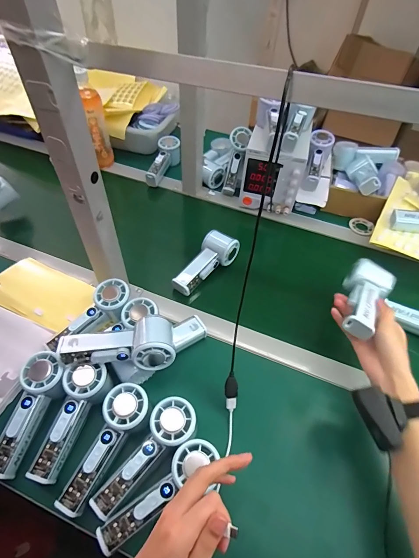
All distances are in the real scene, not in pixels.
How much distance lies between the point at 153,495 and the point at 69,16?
119.1cm

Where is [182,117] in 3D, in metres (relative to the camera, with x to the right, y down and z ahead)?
(-0.056, -0.338, 0.653)

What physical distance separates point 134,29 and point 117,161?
44.1cm

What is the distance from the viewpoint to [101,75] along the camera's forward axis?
106.0cm

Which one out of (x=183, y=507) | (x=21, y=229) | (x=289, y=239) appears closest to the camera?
(x=183, y=507)

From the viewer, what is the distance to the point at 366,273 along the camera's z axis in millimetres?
510

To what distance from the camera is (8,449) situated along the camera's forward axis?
1.285ft

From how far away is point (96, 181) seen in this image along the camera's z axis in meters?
0.406

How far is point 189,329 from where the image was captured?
50.9 cm

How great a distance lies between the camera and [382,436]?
35.5cm

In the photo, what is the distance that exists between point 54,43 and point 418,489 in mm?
582

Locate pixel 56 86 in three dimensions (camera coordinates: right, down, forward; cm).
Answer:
(-14.9, -18.7, 30.4)

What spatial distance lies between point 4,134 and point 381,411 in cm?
135.5

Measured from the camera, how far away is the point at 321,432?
0.462 meters

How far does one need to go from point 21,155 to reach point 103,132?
2.188 ft

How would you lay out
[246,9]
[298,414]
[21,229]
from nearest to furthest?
1. [298,414]
2. [21,229]
3. [246,9]

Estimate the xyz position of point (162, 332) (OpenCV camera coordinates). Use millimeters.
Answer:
(-67, 76, 445)

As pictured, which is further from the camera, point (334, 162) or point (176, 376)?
point (334, 162)

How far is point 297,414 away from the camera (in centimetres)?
48.1

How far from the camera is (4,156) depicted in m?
1.218

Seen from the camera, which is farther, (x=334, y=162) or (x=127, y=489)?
(x=334, y=162)

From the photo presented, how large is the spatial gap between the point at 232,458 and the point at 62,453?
23.6cm

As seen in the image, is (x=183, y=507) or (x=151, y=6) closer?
(x=183, y=507)
